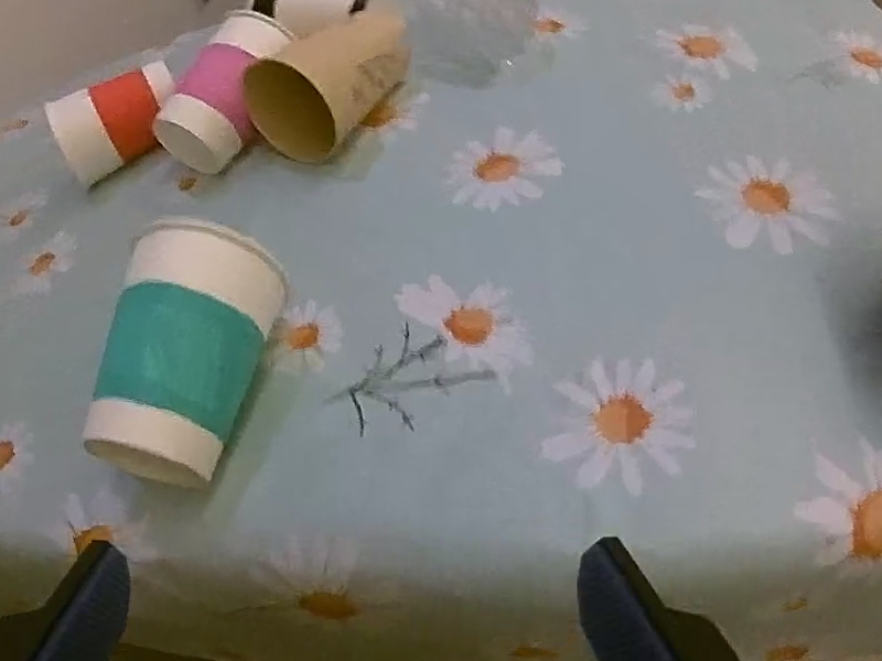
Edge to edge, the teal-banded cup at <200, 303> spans 2.4 in.
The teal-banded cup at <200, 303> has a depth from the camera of 9.9 in.
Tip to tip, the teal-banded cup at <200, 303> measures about 4.1 in.
